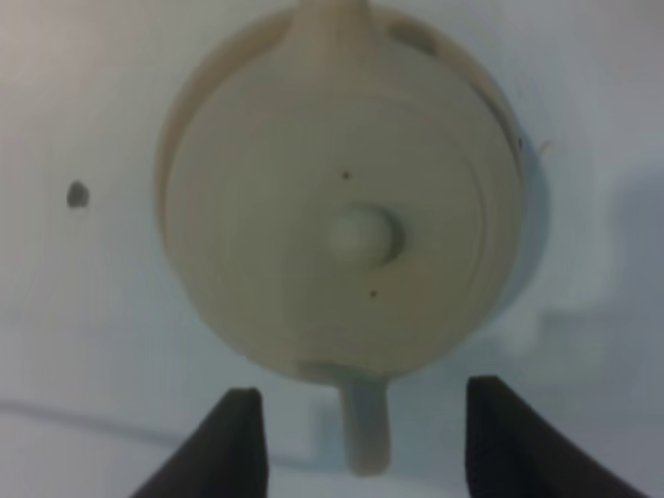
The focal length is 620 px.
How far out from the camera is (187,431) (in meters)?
0.201

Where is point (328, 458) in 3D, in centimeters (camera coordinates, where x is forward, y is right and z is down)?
(20.5, 0.0, 6.7)

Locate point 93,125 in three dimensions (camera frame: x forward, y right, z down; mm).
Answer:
(184, -69, -37)

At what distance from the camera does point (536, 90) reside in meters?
0.186

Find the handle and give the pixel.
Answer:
[365,425]

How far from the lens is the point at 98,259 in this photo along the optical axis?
0.191 metres

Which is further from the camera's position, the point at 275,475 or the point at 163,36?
the point at 163,36

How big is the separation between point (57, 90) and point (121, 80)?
1.9cm

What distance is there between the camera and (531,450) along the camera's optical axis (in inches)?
3.54

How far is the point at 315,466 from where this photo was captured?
20.6cm

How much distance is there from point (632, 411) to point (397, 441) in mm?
77

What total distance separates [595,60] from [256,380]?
14.1 centimetres

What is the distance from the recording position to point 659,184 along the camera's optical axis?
194 millimetres

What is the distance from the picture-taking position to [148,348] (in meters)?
0.196

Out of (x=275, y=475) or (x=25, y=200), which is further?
(x=25, y=200)

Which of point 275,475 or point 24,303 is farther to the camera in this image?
point 24,303

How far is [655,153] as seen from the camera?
7.55 inches
